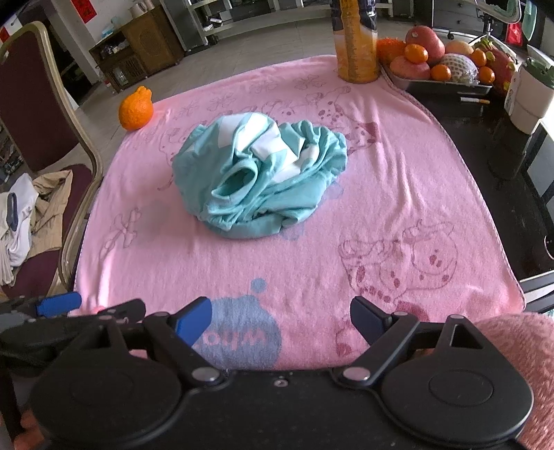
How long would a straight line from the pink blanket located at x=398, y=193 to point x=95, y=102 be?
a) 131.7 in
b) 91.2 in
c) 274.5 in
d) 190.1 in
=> a)
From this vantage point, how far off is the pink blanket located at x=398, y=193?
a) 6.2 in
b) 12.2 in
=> b)
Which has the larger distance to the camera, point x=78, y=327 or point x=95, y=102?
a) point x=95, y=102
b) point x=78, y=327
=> a)
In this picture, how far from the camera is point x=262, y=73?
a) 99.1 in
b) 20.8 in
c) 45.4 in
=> b)
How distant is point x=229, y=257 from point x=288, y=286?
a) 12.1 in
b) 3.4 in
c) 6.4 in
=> b)
